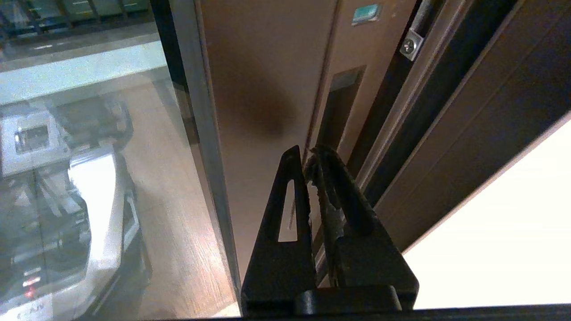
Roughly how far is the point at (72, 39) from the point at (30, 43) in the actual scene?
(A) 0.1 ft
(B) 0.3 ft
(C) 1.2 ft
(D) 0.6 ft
D

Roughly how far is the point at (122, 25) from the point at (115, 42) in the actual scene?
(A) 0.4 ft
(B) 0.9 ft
A

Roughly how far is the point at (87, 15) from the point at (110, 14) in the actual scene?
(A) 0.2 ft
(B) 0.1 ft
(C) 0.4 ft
C

